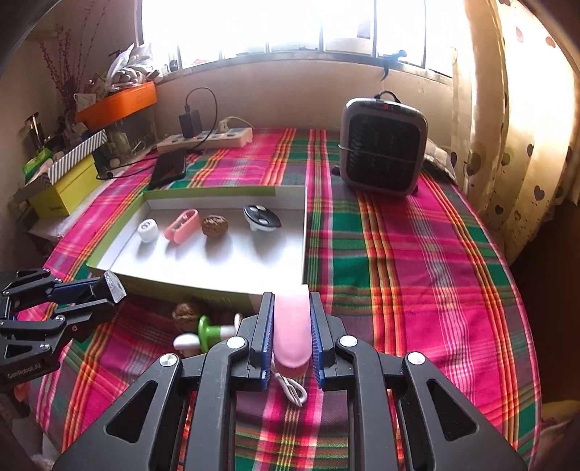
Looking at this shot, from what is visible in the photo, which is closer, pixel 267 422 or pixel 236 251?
pixel 267 422

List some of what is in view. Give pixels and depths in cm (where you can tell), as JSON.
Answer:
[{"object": "white cord", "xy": [294, 391]}, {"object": "green-and-white toy", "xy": [208, 328], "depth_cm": 14.6}]

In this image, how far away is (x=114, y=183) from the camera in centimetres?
39.5

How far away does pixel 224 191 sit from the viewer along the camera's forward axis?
0.266 meters

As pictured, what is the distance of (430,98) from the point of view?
412 millimetres

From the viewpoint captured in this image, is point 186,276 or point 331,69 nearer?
point 186,276

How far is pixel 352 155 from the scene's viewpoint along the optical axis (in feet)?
0.905

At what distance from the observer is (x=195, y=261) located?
0.224 m

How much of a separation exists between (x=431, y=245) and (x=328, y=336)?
0.706ft

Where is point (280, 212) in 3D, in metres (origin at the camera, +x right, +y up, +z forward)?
(-0.011, 0.037, 0.274)

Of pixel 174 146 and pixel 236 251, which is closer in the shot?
pixel 236 251

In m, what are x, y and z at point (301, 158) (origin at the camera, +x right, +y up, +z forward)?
(0.024, 0.157, 0.394)

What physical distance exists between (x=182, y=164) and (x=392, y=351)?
448mm

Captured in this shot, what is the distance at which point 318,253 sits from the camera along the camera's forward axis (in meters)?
0.229

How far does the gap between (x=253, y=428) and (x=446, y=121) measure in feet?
2.432

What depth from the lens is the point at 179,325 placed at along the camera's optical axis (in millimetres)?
149

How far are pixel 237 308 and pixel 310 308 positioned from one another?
0.288 feet

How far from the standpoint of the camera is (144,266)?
219 millimetres
